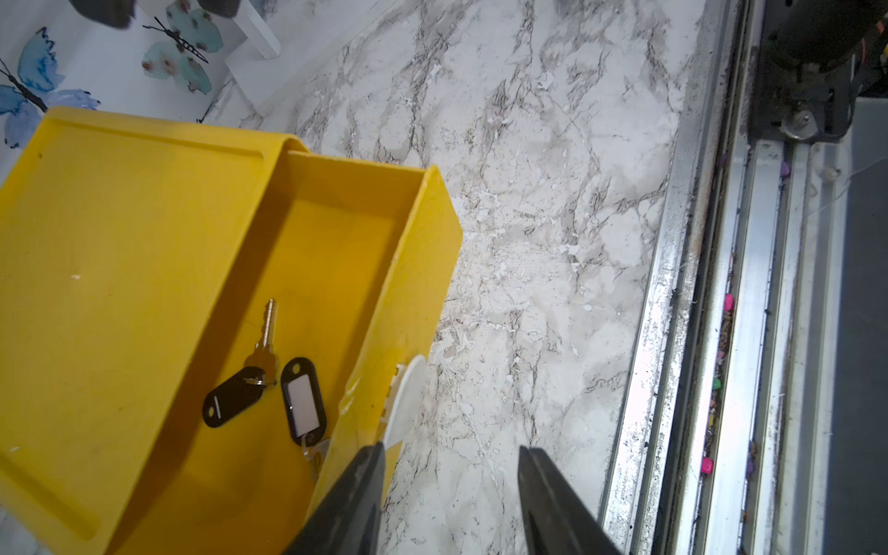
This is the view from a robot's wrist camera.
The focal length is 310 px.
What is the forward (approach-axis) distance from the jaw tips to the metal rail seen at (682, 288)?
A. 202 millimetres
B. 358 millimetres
A.
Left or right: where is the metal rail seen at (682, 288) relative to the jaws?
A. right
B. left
A.
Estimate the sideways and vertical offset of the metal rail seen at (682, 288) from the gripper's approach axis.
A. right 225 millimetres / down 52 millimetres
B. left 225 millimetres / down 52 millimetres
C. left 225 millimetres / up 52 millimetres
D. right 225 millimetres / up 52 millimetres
A.
